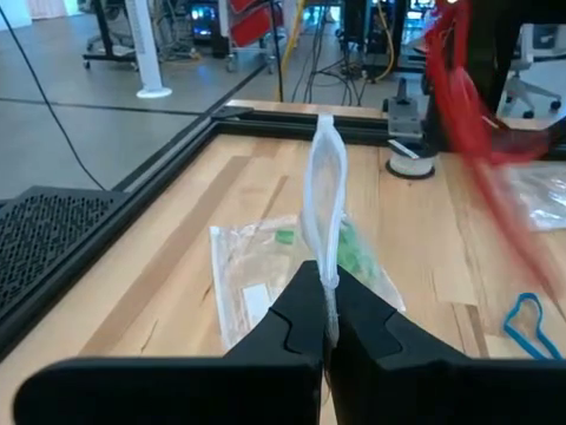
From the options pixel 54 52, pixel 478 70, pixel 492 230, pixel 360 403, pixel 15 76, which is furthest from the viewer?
pixel 54 52

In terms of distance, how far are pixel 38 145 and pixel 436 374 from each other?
2.862 meters

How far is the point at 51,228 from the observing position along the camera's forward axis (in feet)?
2.224

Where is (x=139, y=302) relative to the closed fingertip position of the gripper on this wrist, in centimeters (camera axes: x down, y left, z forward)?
(5.9, 13.7, 22.5)

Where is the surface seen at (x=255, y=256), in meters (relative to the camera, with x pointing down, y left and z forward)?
(0.044, 0.027, 0.381)

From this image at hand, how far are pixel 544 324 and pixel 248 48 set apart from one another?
4149mm

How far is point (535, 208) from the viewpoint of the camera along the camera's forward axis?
1.469ft

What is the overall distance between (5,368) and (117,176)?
6.306 ft

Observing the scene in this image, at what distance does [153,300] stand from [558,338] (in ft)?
1.098

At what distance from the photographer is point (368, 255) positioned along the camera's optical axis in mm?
382

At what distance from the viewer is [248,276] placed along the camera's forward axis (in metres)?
0.356

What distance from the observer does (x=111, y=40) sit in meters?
3.617

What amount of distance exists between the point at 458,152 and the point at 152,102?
2.953 meters

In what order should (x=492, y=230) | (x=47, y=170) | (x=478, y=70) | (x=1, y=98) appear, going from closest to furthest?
(x=492, y=230)
(x=478, y=70)
(x=47, y=170)
(x=1, y=98)

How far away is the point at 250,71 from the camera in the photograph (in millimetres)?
3786

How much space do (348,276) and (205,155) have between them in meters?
0.520

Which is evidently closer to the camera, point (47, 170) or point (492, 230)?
point (492, 230)

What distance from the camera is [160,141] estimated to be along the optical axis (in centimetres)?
243.8

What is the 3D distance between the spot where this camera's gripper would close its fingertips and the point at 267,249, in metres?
0.282

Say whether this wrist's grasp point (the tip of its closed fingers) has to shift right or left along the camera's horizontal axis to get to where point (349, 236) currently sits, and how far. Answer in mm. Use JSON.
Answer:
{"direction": "right", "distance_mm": 59}

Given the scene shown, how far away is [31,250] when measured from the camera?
24.66 inches

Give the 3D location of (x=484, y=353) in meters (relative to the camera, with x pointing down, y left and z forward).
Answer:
(0.107, -0.153, 0.286)

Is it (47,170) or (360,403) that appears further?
(47,170)

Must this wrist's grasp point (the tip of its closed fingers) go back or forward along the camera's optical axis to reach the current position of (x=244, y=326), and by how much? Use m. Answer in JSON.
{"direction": "forward", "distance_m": 0.199}

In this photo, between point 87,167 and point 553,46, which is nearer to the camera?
point 87,167

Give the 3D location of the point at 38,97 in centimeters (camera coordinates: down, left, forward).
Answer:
(-97.3, 207.0, 323.6)

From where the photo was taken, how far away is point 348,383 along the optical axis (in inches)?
2.83
